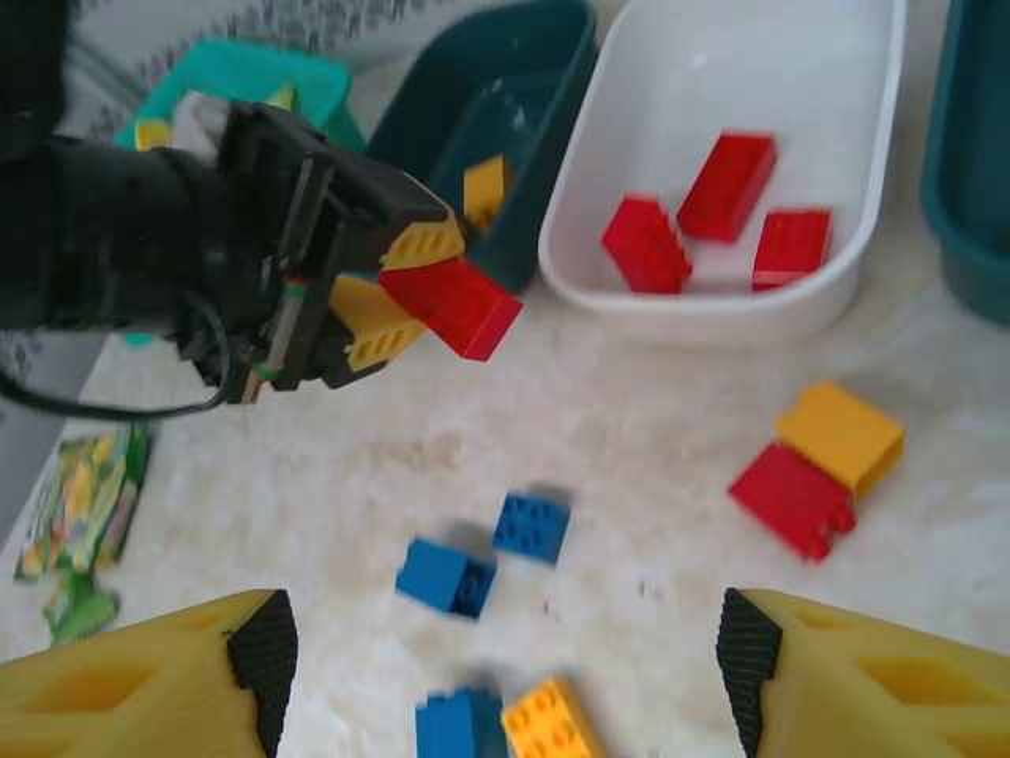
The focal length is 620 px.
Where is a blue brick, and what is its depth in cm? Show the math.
Pixel: (458, 725)
Edge pixels: (415, 723), (501, 723)
Apparent span = 501 - 415 = 86 px
Real span ≈ 4.1 cm
Depth = focal length · real span / apparent span = 620 · 4.1 / 86 = 29.6 cm
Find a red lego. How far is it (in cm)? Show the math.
Pixel: (717, 209)
Edge pixels: (701, 239), (755, 135)
Apparent span = √((755 - 701)² + (239 - 135)²) = 117 px
Real span ≈ 6.7 cm
Depth = focal length · real span / apparent span = 620 · 6.7 / 117 = 35.5 cm
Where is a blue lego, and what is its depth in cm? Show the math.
Pixel: (439, 575)
Edge pixels: (404, 562), (486, 596)
Apparent span = √((486 - 404)² + (596 - 562)²) = 89 px
Real span ≈ 4.8 cm
Depth = focal length · real span / apparent span = 620 · 4.8 / 89 = 33.4 cm
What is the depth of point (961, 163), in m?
0.299
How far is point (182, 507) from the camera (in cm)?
50.9
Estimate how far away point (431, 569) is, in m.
0.329
